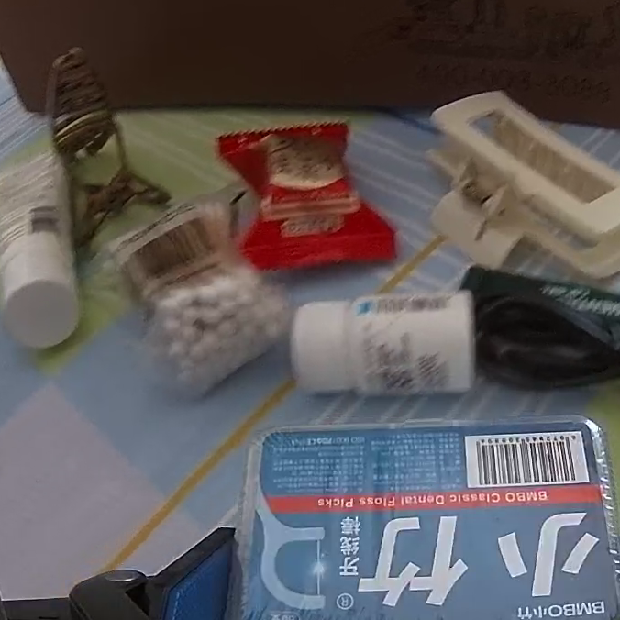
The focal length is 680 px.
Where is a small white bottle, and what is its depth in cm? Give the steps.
Position in the image: (387, 349)
Edge pixels: (289, 348), (475, 341)
Size in the image = √((475 - 289)² + (348 - 341)²) = 186 px
Actual size ≈ 5.1 cm
Depth = focal length × actual size / size in the image = 680 × 5.1 / 186 = 18.6 cm
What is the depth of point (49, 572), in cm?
16.9
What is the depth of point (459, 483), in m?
0.114
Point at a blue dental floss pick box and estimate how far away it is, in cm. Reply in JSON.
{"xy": [433, 533], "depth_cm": 10.9}
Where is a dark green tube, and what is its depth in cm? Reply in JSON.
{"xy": [570, 304], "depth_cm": 18.1}
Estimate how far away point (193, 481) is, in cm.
18.1
